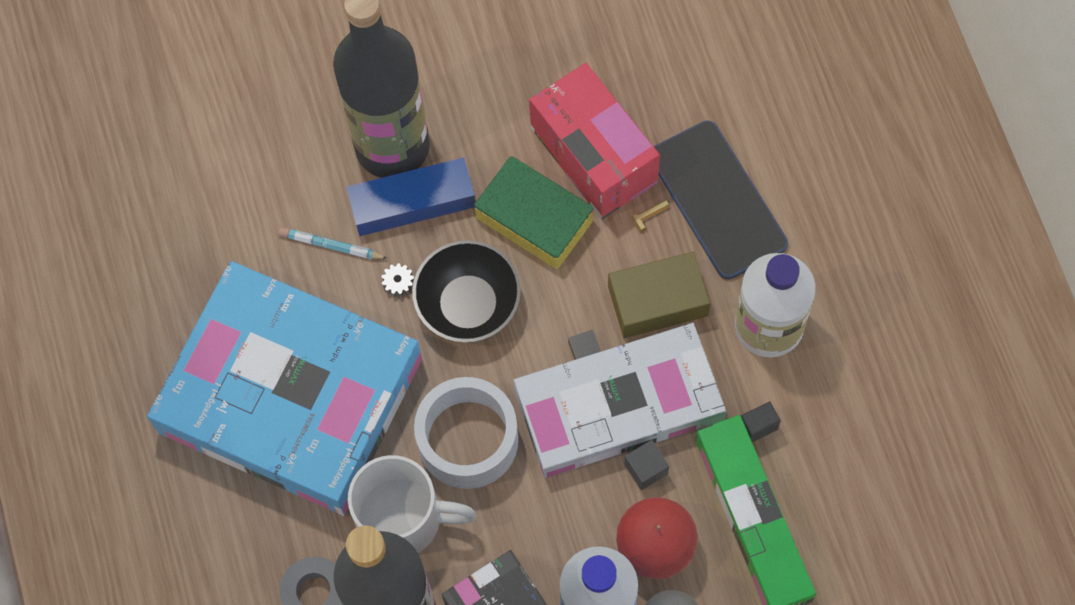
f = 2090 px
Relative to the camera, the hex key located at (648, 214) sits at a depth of 2.1 m.
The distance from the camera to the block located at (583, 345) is 2.0 m.
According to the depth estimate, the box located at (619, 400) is 2.0 m from the camera.
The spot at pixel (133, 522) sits 2.0 m from the camera.
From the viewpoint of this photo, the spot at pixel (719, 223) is 2.1 m away.
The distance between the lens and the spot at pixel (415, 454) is 2.0 m.
